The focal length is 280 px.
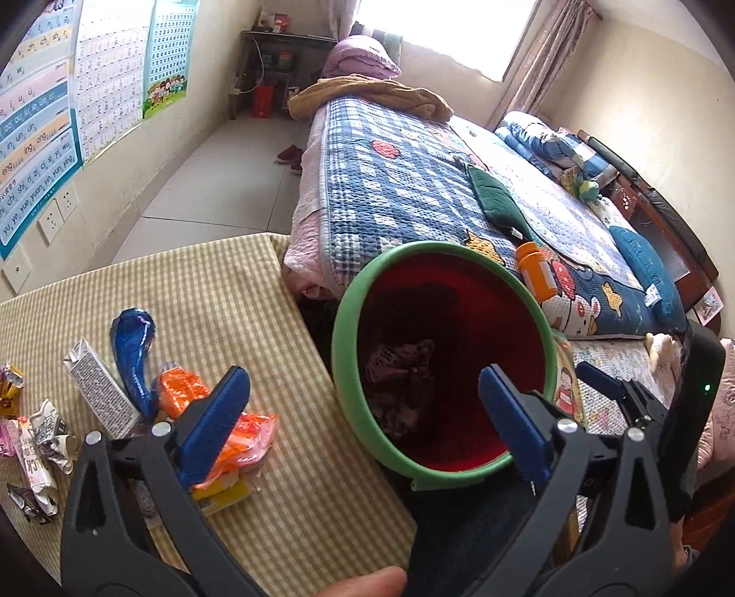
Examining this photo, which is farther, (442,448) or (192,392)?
(442,448)

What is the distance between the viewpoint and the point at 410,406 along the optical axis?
396mm

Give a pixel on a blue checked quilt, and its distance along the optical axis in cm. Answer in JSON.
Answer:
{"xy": [414, 184], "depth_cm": 57.1}

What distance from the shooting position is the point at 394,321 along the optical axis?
39.8 cm

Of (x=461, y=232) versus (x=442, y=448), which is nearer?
(x=442, y=448)

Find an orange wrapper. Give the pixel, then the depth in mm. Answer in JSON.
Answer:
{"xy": [183, 391], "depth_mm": 179}

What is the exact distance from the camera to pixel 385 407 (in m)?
0.38

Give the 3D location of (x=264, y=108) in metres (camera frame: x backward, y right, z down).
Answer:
(-1.774, -0.783, -1.394)

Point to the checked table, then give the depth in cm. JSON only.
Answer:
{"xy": [221, 294], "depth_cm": 31.4}

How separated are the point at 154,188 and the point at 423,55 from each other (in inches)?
90.86

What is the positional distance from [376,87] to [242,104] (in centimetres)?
135.0

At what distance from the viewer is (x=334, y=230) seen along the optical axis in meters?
0.38

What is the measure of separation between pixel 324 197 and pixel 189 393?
13.70 inches

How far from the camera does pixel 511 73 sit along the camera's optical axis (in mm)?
1864

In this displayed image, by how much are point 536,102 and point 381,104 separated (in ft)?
6.73

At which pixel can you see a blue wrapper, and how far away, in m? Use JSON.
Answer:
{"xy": [133, 340], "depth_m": 0.196}

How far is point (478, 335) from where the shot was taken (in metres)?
0.38

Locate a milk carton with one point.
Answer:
[98,391]

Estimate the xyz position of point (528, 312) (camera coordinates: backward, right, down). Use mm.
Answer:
(-296, 193, 29)

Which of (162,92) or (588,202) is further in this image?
(588,202)

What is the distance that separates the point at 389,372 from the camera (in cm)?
40.8

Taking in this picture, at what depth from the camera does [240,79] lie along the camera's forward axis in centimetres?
151.8
